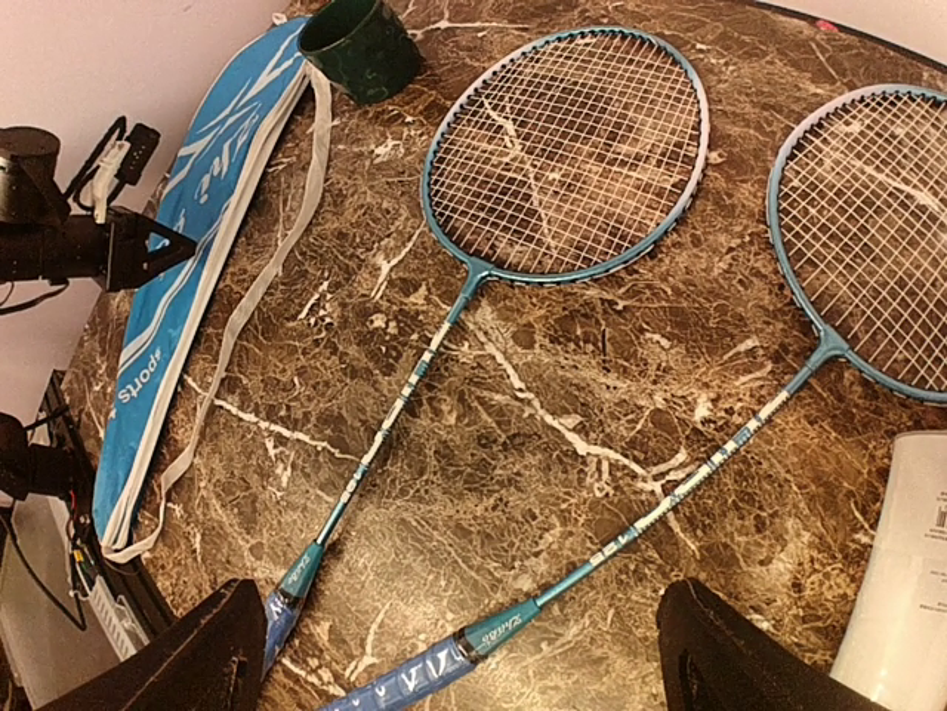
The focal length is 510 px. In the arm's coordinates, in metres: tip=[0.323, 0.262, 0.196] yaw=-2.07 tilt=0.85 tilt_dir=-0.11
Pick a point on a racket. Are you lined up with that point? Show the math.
Racket: at (855, 199)
Where the gripper would land, going straight down: (596, 552)
Offset right in the picture: about 0.184 m
Offset up in the picture: about 0.181 m
Picture right, in the arm's axes = (cos(yaw), sin(yaw)) = (cos(-2.07), sin(-2.07)) = (-0.479, -0.878)
Picture up, in the arm's axes = (-sin(yaw), cos(yaw)) = (0.878, -0.479)
Move = offset right * picture right + offset up * picture up = 0.184 * (-0.479, -0.878) + 0.181 * (0.878, -0.479) = (0.071, -0.248) m
Goal = tip + move = (0.323, 0.262) + (0.071, -0.248) = (0.394, 0.014) m
Distance to move = sqrt(0.071^2 + (-0.248)^2) = 0.258 m
Lined up (within 0.02 m)? 0.258 >= 0.02, so no
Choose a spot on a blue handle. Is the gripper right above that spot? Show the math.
Blue handle: at (441, 662)
Where the gripper would land, going straight down: (596, 552)
Offset right in the picture: about -0.085 m
Offset up in the picture: about -0.063 m
Picture right, in the arm's axes = (cos(yaw), sin(yaw)) = (cos(-2.07), sin(-2.07)) = (-0.479, -0.878)
Picture up, in the arm's axes = (-sin(yaw), cos(yaw)) = (0.878, -0.479)
Move = offset right * picture right + offset up * picture up = -0.085 * (-0.479, -0.878) + (-0.063) * (0.878, -0.479) = (-0.015, 0.105) m
Goal = tip + move = (0.323, 0.262) + (-0.015, 0.105) = (0.308, 0.367) m
Distance to move = sqrt((-0.015)^2 + 0.105^2) = 0.106 m
Lined up (within 0.02 m)? 0.106 >= 0.02, so no
